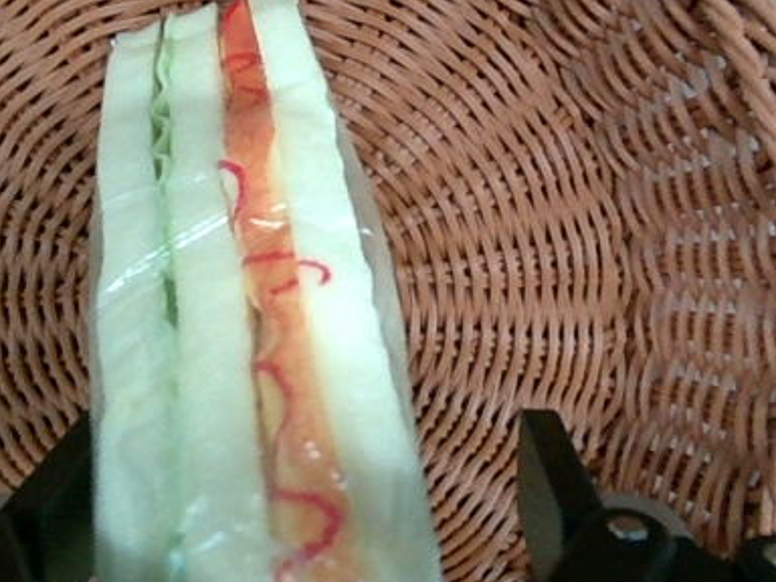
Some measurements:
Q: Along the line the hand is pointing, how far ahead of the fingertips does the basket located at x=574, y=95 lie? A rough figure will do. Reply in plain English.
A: The forward distance from the fingertips along the tool axis to the basket located at x=574, y=95 is 7 centimeters.
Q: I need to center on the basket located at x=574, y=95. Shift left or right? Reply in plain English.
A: From the hand's current position, the basket located at x=574, y=95 is to the right.
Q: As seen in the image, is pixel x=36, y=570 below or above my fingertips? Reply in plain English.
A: In the image, pixel x=36, y=570 is below the fingertips.
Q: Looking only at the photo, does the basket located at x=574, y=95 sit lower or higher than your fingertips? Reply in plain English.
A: In the photo, the basket located at x=574, y=95 appears higher than the fingertips.
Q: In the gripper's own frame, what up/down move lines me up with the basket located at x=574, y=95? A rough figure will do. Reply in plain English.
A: The TCP, moving up or down in the end effector's frame to center on the basket located at x=574, y=95, needs to go 7 centimeters up.
